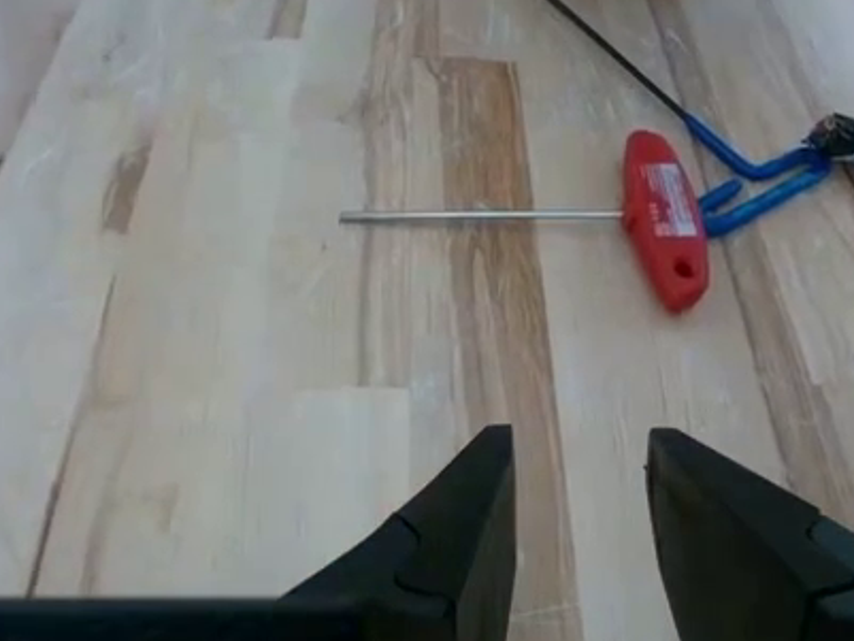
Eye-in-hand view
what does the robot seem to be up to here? it looks like the open gripper is over the table, maybe about to pick up a tool.
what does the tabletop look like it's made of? light wood planks
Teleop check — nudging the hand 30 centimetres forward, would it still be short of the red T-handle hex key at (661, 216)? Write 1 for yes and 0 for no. 0
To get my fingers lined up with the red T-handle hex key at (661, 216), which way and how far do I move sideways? 3.7 centimetres to the right
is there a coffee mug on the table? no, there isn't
